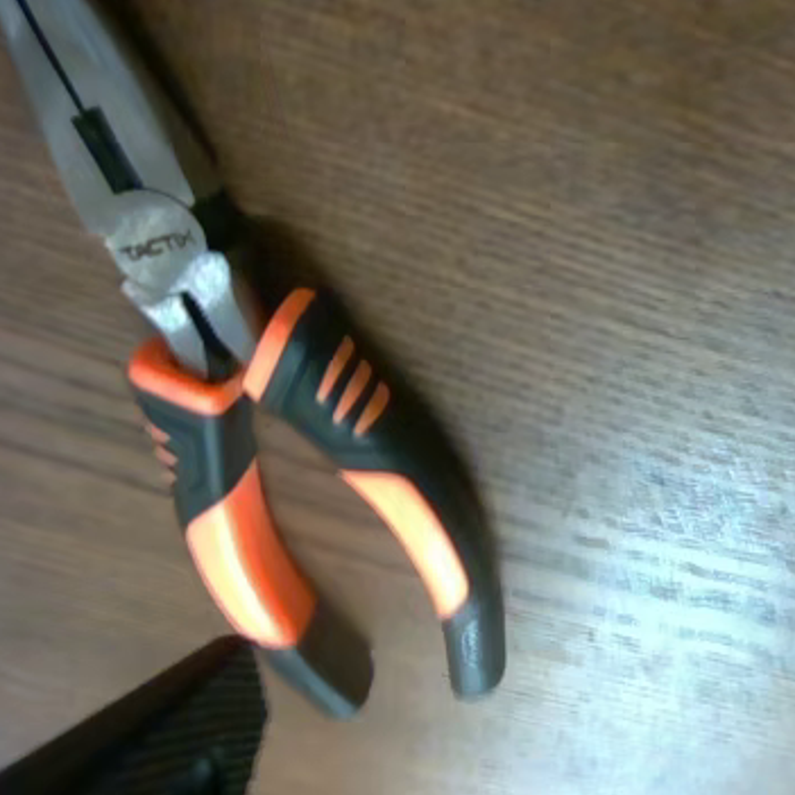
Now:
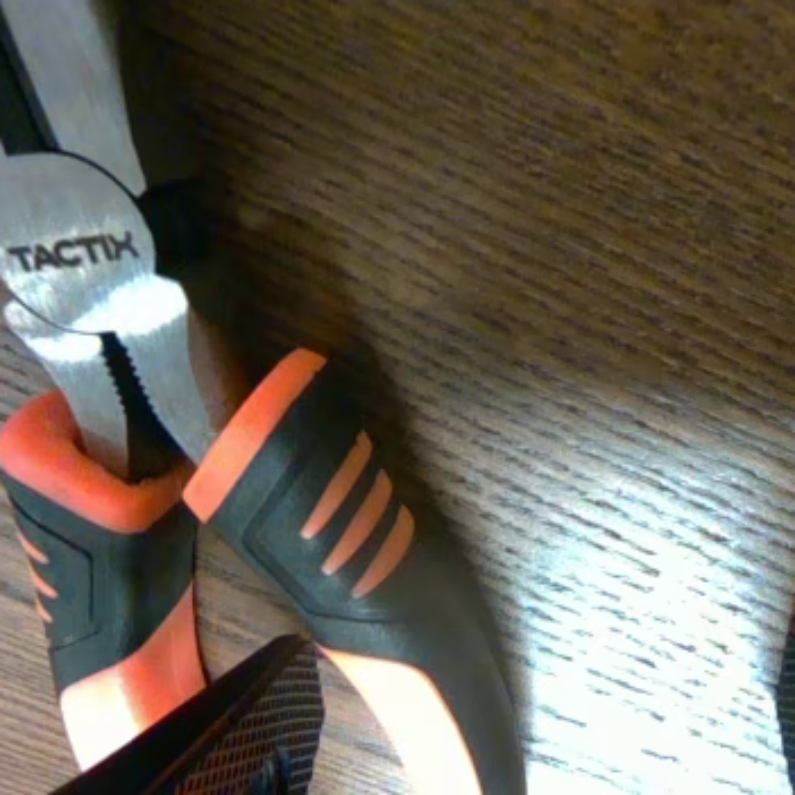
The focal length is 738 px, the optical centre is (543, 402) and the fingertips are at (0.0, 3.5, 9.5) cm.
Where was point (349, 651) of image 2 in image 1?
[357, 468]
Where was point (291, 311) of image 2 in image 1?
[290, 265]
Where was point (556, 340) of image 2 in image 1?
[458, 260]
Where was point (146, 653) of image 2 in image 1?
[235, 498]
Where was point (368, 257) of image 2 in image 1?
[331, 223]
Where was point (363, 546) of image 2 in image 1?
[356, 403]
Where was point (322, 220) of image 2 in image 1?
[300, 205]
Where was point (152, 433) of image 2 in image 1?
[220, 351]
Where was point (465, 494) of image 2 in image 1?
[426, 374]
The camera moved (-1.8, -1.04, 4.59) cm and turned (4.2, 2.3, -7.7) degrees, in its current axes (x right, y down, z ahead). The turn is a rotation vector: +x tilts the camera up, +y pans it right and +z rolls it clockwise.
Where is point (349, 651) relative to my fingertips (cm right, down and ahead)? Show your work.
Same point in image 1: (357, 468)
Lens distortion: small
Without the rotation = (357, 468) rotated by (-4.2, -2.3, 7.7) degrees = (313, 496)
Shift in y = 496 - 651 = -155 px
Pixels from centre = 496 - 402 = 94 px
Depth = (focal length * move down - pixels from centre * move ahead) / shift = (738 * (-1.04) - 94 * 4.59) / (-155) = (-767.52 - 431.46) / (-155) = -1198.98 / (-155) = 7.7 cm
Right of the camera = (x - centre x) * depth / focal length = (349 - 543) * 7.7 / 738 = -2.0 cm
Down from the camera = (y - centre y) * depth / focal length = (651 - 402) * 7.7 / 738 = 2.6 cm
Offset = (right, down, depth) - fingertips = (-2.0, 2.6, 7.7) - (0.0, 3.5, 9.5) = (-2.0, -0.9, -1.8) cm
Between the fingers? maybe
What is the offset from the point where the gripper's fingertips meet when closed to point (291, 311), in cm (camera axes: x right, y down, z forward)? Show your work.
Same point in image 1: (290, 265)
Lens distortion: small
Without the rotation = (290, 265) rotated by (-4.2, -2.3, 7.7) degrees = (277, 284)
Shift in y = 284 - 311 = -27 px
Pixels from centre = 284 - 402 = -118 px
Depth = (focal length * move down - pixels from centre * move ahead) / shift = (738 * (-1.04) - (-118) * 4.59) / (-27) = (-767.52 - (-541.62)) / (-27) = -225.9 / (-27) = 8.4 cm
Right of the camera = (x - centre x) * depth / focal length = (291 - 543) * 8.4 / 738 = -2.9 cm
Down from the camera = (y - centre y) * depth / focal length = (311 - 402) * 8.4 / 738 = -1.0 cm
Offset = (right, down, depth) - fingertips = (-2.9, -1.0, 8.4) - (0.0, 3.5, 9.5) = (-2.9, -4.5, -1.1) cm
Between the fingers? no
